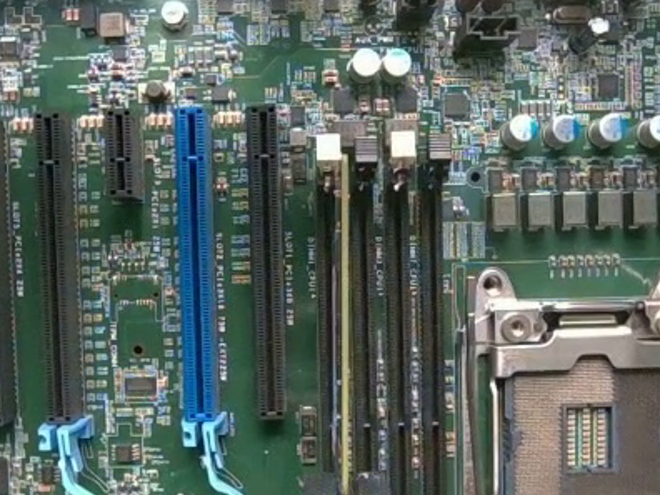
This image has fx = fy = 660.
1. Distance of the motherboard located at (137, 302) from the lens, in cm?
20
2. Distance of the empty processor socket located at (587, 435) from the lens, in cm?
20
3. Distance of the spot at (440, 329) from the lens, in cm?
20
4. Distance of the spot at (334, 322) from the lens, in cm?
20
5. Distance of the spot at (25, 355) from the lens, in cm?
19
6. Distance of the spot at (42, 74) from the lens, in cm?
20
